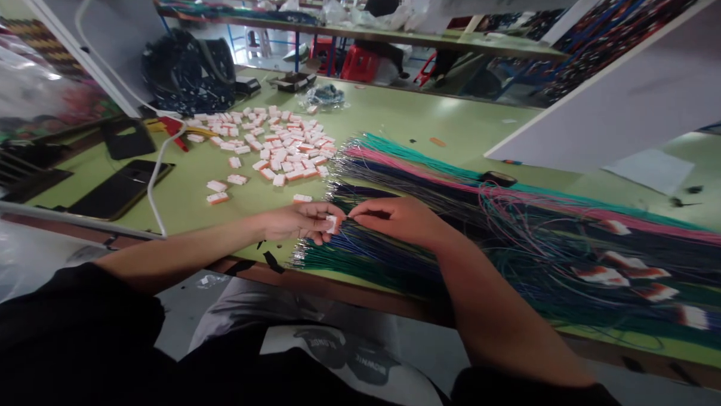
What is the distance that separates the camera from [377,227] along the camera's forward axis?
231 millimetres

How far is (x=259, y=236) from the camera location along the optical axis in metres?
0.23

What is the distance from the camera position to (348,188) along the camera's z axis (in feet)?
1.17

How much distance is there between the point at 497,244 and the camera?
0.35 metres

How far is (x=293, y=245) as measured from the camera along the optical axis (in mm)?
268

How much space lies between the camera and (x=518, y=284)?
331 millimetres

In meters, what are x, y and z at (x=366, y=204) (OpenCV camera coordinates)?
(0.005, 0.003, 0.241)

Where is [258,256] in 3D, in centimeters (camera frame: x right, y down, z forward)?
(-14.5, 10.3, 24.3)

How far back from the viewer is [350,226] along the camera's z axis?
1.039 feet

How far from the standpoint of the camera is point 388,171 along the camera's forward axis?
0.42 metres

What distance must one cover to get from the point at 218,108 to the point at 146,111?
17.7cm

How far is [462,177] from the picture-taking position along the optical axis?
0.49 m

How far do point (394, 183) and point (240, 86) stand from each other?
1.920 feet

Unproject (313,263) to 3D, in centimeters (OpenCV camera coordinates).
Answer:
(-6.7, 11.6, 26.2)
